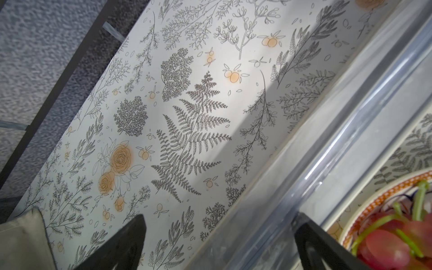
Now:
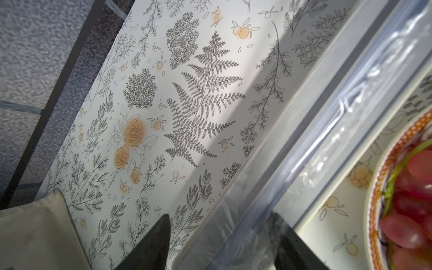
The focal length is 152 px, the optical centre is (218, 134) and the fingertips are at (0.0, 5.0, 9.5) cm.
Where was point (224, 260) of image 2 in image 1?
out of view
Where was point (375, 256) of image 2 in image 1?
out of view
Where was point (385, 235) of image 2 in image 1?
out of view
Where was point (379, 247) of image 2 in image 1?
out of view
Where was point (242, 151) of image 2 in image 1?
[225, 192]
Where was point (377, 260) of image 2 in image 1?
out of view
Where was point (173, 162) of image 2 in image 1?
[157, 195]
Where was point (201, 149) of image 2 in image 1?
[186, 185]
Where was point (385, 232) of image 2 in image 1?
out of view
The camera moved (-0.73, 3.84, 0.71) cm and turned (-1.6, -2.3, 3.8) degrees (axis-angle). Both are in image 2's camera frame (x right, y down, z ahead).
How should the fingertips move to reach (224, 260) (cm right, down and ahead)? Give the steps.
In image 1: out of view, so can't triangulate
Depth ≈ 9.9 cm
Right of the camera ≈ 0.4 cm
Down from the camera ≈ 7.7 cm
From the fingertips = (right, down, depth) - fingertips = (0.4, 7.7, 9.9) - (0.0, 5.0, 9.5) = (0.4, 2.7, 0.4) cm
Between the fingers? no
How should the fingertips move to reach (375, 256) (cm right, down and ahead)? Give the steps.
In image 1: out of view, so can't triangulate
Depth ≈ 9.8 cm
Right of the camera ≈ 10.2 cm
Down from the camera ≈ 7.5 cm
From the fingertips = (right, down, depth) - fingertips = (10.2, 7.5, 9.8) - (0.0, 5.0, 9.5) = (10.2, 2.5, 0.3) cm
Between the fingers? no
